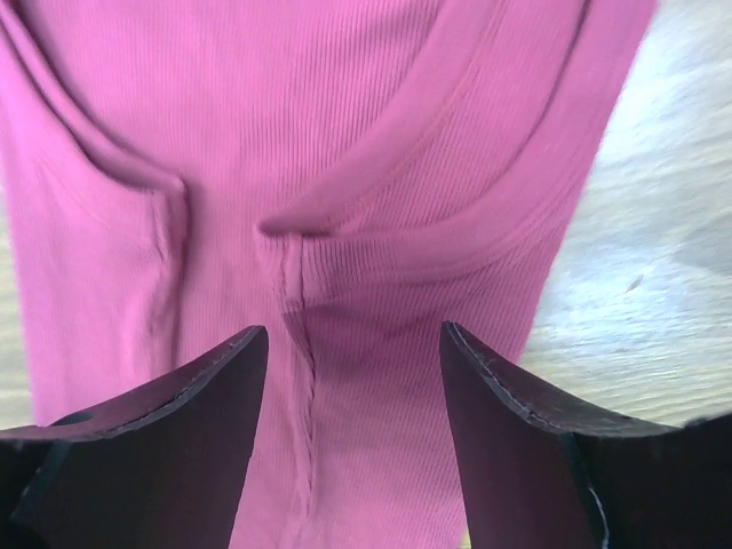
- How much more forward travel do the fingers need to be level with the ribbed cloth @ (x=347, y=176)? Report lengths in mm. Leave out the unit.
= 46
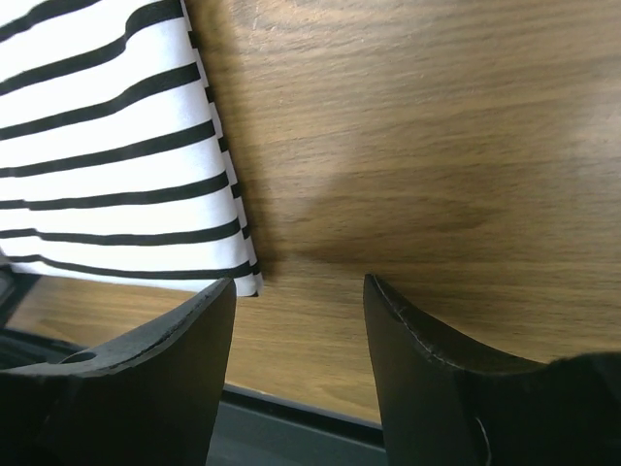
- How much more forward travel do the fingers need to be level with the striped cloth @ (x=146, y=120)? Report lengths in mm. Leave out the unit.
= 38
